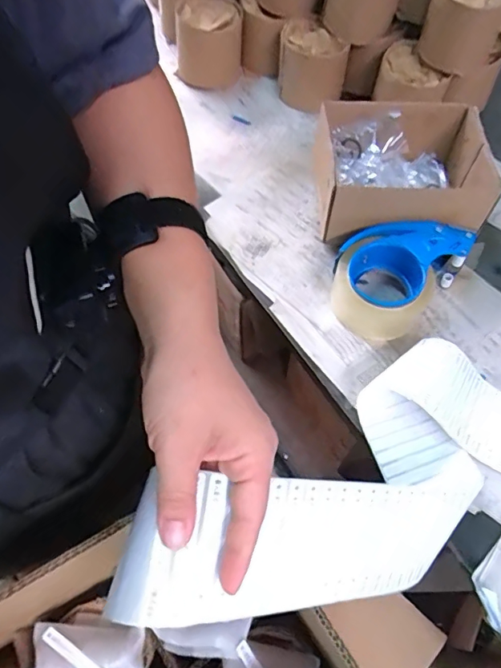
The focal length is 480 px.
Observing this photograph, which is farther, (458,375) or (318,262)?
(318,262)

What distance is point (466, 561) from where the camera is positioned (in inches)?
16.39

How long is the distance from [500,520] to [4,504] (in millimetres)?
419

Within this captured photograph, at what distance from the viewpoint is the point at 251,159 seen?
0.647 metres

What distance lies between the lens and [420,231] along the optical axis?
1.713ft

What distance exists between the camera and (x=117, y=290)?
30.9cm

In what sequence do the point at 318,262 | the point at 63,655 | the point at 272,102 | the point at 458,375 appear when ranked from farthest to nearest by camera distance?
the point at 272,102 → the point at 318,262 → the point at 458,375 → the point at 63,655

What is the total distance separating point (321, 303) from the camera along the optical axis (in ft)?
1.786

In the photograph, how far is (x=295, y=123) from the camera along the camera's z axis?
0.696 m

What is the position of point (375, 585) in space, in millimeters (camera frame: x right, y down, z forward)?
(90, 181, 335)

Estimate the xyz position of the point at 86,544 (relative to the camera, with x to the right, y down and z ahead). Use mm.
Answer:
(-114, 148, 336)

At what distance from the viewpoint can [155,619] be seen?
25.4 cm

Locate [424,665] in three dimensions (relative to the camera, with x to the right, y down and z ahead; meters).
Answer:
(0.211, 0.403, 0.560)

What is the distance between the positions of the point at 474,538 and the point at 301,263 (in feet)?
1.112

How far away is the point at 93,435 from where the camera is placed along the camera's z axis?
0.399 meters

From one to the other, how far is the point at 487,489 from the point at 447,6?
1.817 feet

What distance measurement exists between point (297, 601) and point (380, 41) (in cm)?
66.8

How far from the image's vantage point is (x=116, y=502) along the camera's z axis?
0.419m

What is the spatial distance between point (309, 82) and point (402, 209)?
23.4 centimetres

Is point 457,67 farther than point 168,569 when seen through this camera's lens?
Yes

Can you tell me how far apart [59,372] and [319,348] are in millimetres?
271

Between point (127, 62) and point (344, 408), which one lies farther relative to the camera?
point (344, 408)

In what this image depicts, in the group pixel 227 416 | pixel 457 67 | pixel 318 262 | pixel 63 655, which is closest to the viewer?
pixel 227 416
